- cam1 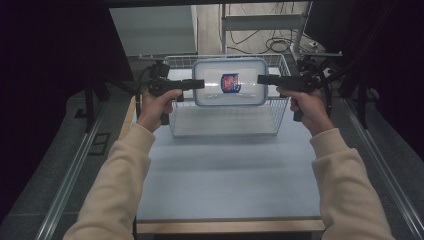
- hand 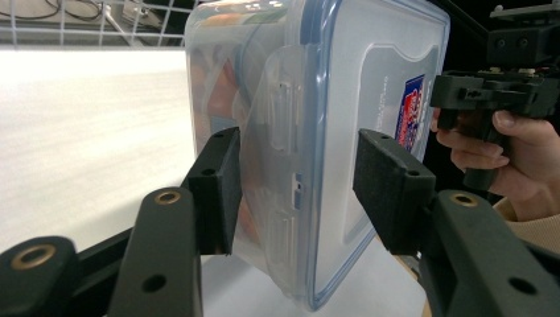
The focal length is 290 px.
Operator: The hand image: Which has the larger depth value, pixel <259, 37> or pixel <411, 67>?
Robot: pixel <411, 67>
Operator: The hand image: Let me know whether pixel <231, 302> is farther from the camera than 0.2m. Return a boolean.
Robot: true
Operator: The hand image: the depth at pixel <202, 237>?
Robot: ~0.084m
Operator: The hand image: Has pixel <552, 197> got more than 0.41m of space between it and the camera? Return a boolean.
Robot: false
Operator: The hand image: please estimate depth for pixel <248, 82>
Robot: ~0.117m
